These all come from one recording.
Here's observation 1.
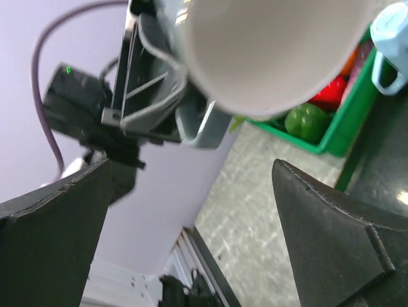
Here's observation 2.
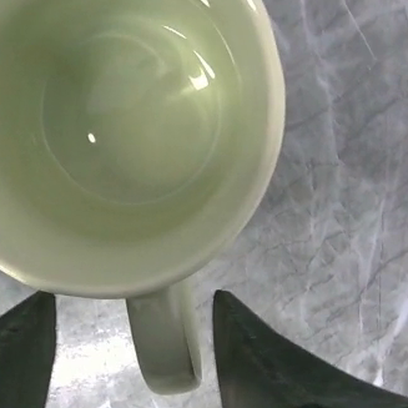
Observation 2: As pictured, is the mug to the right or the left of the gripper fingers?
left
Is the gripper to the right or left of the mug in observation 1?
left
